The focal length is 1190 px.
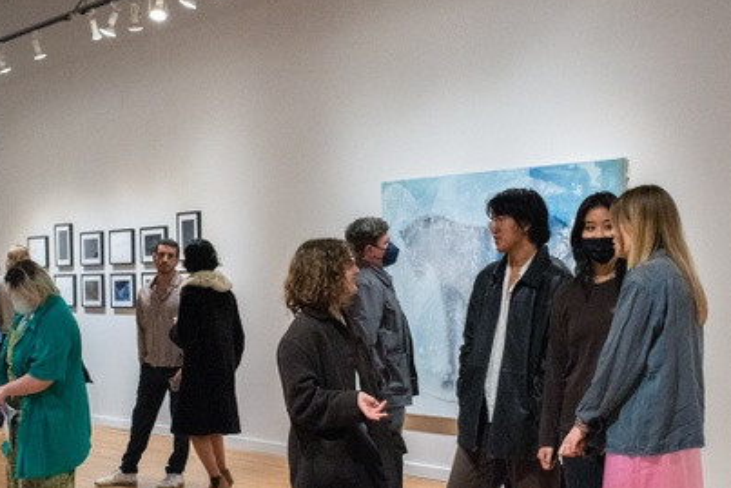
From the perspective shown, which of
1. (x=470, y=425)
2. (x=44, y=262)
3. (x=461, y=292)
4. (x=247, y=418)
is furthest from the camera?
(x=44, y=262)

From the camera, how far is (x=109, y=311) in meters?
11.6

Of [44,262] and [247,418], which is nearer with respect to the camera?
[247,418]

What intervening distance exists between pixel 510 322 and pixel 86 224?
27.0ft

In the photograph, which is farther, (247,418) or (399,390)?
(247,418)

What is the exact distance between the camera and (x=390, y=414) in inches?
210

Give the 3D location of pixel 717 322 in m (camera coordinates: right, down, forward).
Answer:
(1.93, 0.43, 6.55)

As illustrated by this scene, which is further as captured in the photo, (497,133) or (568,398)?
(497,133)

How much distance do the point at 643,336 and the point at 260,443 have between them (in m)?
6.39

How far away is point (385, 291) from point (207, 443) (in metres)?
2.42

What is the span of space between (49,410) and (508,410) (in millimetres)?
2303

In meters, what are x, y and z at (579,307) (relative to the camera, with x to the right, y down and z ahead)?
(0.74, 0.22, 4.11)

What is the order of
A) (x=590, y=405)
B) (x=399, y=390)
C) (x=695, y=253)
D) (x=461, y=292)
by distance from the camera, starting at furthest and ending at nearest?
1. (x=461, y=292)
2. (x=695, y=253)
3. (x=399, y=390)
4. (x=590, y=405)

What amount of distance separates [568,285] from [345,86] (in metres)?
4.92

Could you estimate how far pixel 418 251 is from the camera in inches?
321

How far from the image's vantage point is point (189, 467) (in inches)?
347

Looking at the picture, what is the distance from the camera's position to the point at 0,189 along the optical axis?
44.7ft

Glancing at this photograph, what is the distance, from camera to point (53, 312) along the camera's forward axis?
553 centimetres

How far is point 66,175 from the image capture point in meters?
12.3

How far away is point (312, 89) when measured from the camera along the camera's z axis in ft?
30.2

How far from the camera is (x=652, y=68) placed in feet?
22.6

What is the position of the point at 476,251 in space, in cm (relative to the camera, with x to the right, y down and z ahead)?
(72, 5, 775)

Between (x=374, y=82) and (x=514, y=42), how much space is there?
52.3 inches
